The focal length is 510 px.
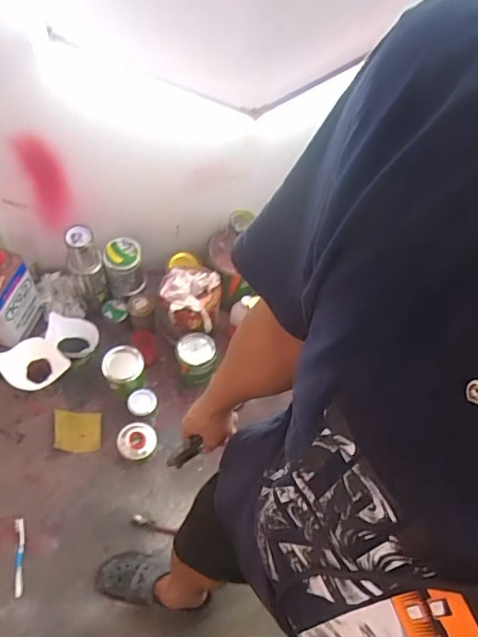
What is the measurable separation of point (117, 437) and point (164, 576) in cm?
38.6

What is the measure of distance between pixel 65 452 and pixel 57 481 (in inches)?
3.08

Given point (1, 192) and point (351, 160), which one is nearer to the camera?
point (351, 160)

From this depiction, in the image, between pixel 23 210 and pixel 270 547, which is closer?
pixel 270 547

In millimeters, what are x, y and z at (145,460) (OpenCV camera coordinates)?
(-257, 387, 1301)

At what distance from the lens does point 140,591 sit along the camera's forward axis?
1.061 m

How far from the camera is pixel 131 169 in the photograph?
1.346 m

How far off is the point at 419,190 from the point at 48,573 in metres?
1.223

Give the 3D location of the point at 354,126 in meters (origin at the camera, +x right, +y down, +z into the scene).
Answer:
(0.052, -0.087, 0.267)

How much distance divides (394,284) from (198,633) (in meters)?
1.146

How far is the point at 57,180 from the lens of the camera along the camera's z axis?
1252 millimetres

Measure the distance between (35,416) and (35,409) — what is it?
0.76 inches

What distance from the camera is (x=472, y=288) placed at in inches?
8.10

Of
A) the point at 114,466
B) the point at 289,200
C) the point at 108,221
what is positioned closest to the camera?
the point at 289,200

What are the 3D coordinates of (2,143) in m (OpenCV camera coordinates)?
(-0.515, -0.365, 1.122)

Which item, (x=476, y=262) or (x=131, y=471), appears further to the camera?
(x=131, y=471)

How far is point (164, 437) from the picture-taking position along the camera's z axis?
53.62 inches

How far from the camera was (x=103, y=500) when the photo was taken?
123.4cm

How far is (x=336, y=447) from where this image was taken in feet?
0.887

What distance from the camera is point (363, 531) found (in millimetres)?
271

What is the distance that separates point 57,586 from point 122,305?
2.508 feet

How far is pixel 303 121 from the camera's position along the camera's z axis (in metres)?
1.351

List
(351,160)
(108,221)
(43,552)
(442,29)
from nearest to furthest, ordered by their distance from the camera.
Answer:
(442,29) < (351,160) < (43,552) < (108,221)
